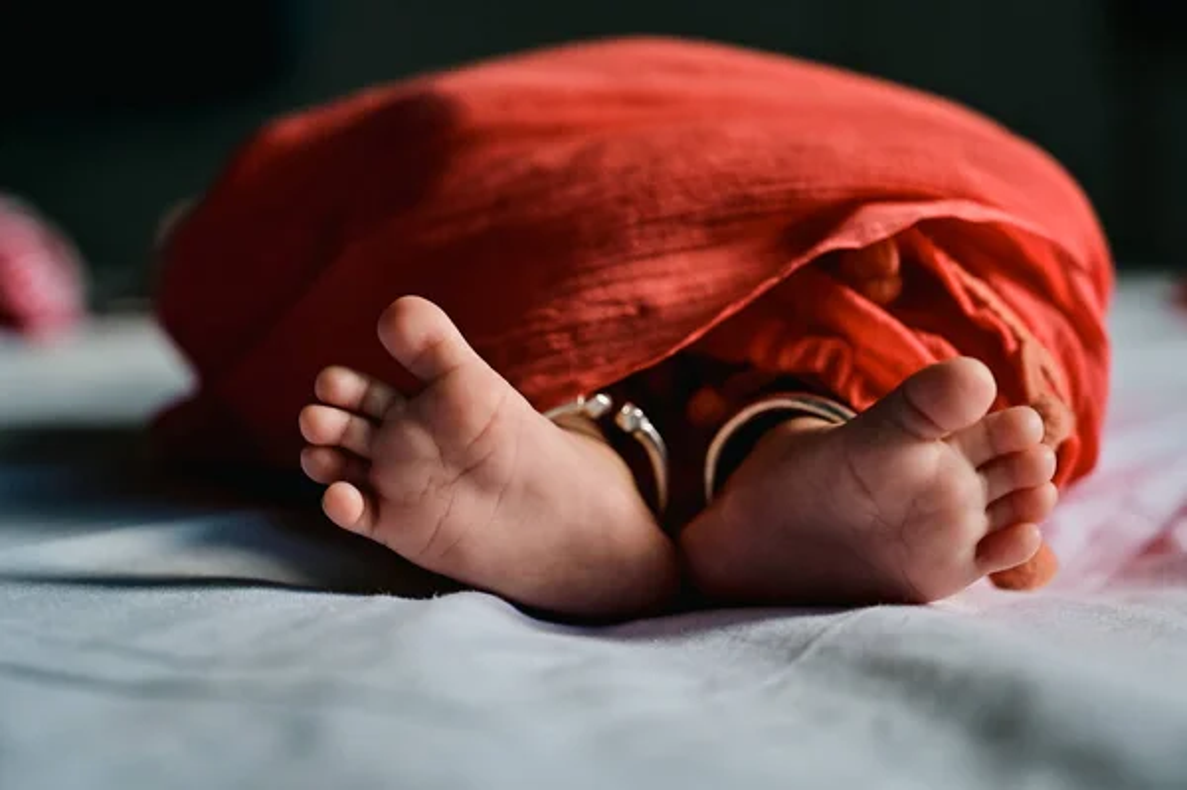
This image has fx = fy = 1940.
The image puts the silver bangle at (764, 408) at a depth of 392 millimetres.
